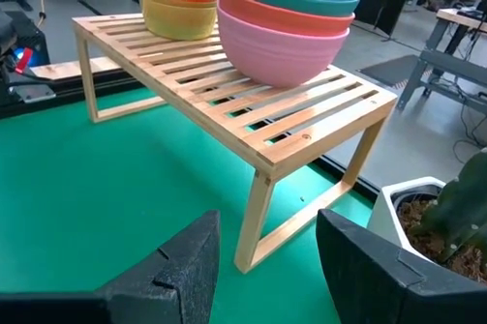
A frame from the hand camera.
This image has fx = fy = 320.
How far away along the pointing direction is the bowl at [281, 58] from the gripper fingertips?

26.3 centimetres.

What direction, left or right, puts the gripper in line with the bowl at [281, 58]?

Right for the bowl at [281, 58].

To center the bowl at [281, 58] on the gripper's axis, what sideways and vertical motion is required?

It's 2.5 centimetres right and 5.3 centimetres up in the gripper's frame.

